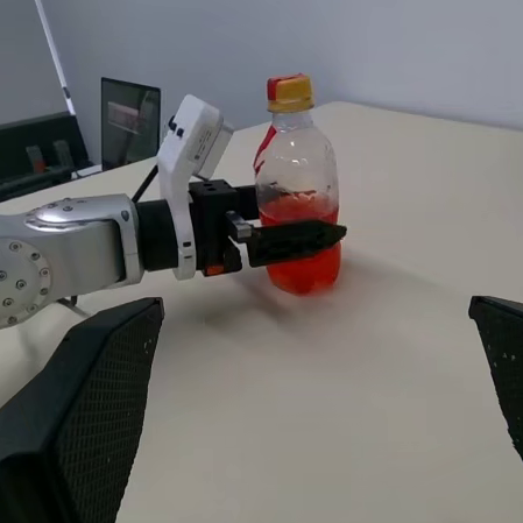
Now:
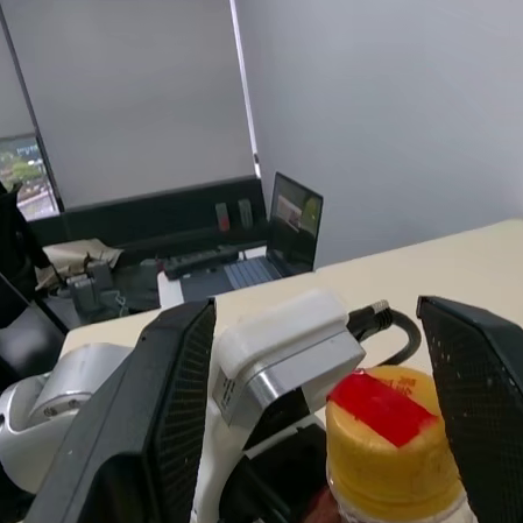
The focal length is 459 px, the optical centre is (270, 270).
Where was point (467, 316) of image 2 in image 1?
on the gripper
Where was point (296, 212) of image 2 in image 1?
[132, 114]
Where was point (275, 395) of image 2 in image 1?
moved
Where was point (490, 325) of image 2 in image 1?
on the gripper
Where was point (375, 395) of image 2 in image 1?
on the gripper
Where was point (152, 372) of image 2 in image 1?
on the gripper
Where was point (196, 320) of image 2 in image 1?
on the gripper
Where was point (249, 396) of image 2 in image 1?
moved
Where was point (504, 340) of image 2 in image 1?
on the gripper
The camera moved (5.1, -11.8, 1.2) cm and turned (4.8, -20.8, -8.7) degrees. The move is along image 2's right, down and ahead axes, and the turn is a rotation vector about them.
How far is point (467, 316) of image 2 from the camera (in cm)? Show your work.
In image 1: it moves with the camera, so can't triangulate
Depth by eye: about 8.2 cm
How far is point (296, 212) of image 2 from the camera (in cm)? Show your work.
In image 1: (132, 114)
Lens distortion: small
With the camera's turn undone = (132, 114) rotated by (-4.8, 20.8, 8.7) degrees = (324, 155)
Disparity in y = 155 - 212 = -57 px
Pixels from centre = 155 - 270 = -115 px
Depth = (focal length * move down - pixels from centre * move ahead) / disparity = (459 * (-11.8) - (-115) * 1.2) / (-57) = (-5416.2 - (-138)) / (-57) = -5278.2 / (-57) = 92.6 cm
